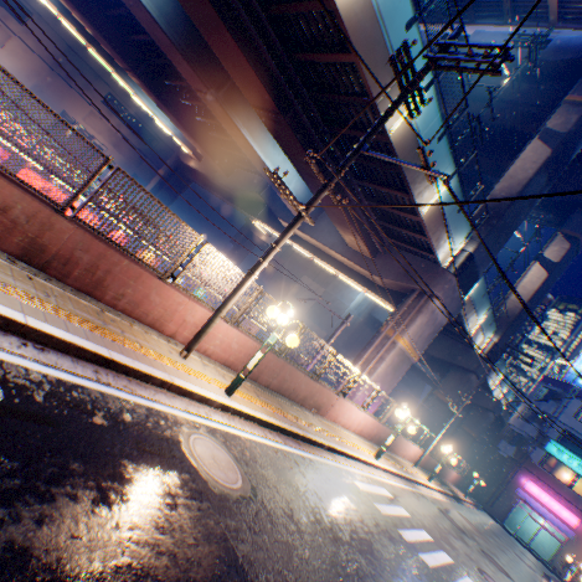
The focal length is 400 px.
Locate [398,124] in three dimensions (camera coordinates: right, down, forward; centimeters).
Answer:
(378, -590, 1376)

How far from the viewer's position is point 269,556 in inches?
206

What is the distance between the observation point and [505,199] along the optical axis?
4449mm

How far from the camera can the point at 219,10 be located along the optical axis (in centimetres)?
1139

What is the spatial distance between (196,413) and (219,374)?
101 inches

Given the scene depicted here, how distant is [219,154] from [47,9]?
24.8 m

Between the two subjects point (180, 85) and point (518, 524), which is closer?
point (180, 85)

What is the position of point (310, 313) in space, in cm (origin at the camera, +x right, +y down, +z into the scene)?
(170, 185, 3635)

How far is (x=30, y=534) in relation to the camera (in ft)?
9.70

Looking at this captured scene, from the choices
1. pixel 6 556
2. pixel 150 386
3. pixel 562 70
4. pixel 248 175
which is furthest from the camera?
pixel 248 175

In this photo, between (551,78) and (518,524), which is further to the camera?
(518,524)

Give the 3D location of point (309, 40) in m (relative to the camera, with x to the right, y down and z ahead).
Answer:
(0.60, -8.21, 12.31)

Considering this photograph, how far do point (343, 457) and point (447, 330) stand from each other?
22.8 m

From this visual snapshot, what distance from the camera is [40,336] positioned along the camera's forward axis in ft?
16.6

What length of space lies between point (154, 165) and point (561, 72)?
43685 millimetres

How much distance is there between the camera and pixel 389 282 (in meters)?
22.9

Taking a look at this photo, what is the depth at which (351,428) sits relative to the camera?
18.2m

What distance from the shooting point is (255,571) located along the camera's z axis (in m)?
4.74

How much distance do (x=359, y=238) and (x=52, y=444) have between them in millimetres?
19630

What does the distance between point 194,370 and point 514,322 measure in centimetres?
3135

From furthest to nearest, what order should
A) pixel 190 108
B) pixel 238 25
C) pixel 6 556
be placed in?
pixel 190 108 → pixel 238 25 → pixel 6 556

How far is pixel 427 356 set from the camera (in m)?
35.3

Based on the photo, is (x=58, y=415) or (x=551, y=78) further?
(x=551, y=78)
